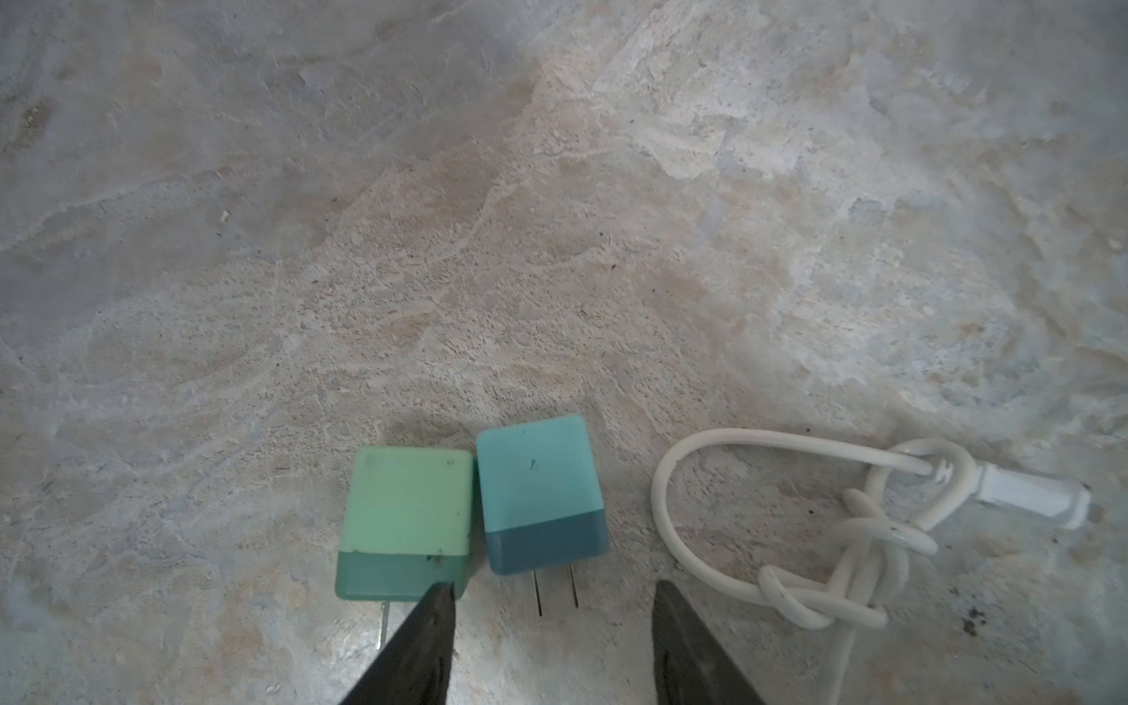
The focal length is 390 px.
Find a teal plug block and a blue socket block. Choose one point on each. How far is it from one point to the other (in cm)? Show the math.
Teal plug block: pixel (405, 534), depth ≈ 12.8 cm
Blue socket block: pixel (542, 497), depth ≈ 13.4 cm
Offset across the image ≈ 4.5 cm
Depth offset = 13.4 - 12.8 = 0.6 cm
Total distance = sqrt(offset across the image^2 + depth offset^2) = sqrt(4.5^2 + 0.6^2) = 4.5 cm
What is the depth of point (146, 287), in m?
0.17
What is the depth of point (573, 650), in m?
0.15
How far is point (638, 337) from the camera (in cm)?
17.7
